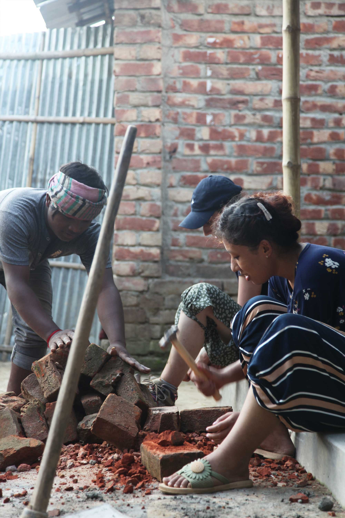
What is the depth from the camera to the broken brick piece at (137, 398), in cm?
235.0
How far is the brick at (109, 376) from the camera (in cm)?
240.8
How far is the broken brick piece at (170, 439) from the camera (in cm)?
195.2
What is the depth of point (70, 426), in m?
2.256
